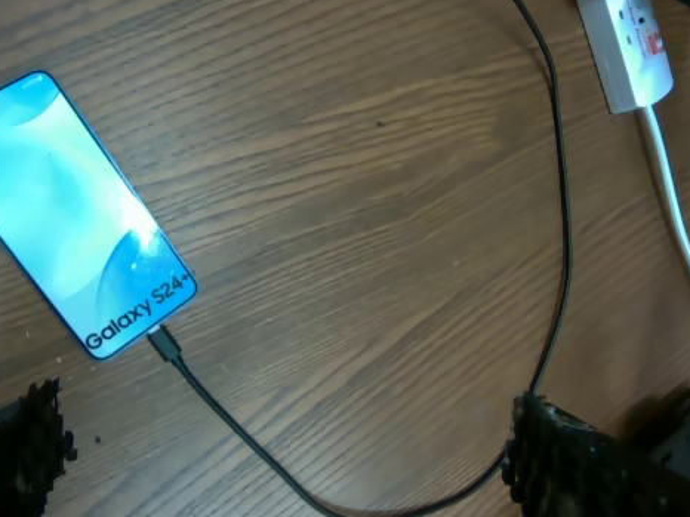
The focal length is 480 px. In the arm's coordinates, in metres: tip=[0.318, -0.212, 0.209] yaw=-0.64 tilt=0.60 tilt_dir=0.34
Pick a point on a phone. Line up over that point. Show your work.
Phone: pixel (61, 214)
Spot straight below the gripper: (165, 316)
Offset right in the image ≈ -0.059 m
Offset up in the image ≈ 0.058 m
Image right, in the arm's axes = (cos(yaw), sin(yaw)) = (cos(-0.64), sin(-0.64)) = (0.802, -0.597)
Image up, in the arm's axes = (-sin(yaw), cos(yaw)) = (0.597, 0.802)
Move = offset right · image right + offset up · image up = -0.059 · (0.802, -0.597) + 0.058 · (0.597, 0.802) = (-0.013, 0.082) m
New position = tip + move = (0.318, -0.212) + (-0.013, 0.082) = (0.305, -0.130) m
Length of the move = √((-0.013)² + 0.082²) = 0.083 m
Lined up already (within 0.02 m)? 0.083 ≥ 0.02, so no
